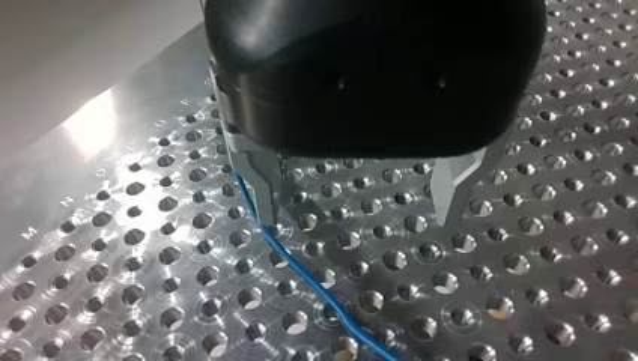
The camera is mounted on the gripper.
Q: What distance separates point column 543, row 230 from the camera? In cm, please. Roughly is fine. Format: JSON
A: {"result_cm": 18}
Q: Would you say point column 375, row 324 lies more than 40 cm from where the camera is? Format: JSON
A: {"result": false}
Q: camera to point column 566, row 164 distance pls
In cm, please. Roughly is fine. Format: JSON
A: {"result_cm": 20}
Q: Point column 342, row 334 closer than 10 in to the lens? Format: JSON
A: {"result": true}
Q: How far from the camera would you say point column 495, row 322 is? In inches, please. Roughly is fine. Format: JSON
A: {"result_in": 6}
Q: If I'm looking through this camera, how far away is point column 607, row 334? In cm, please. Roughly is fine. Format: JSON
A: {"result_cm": 15}
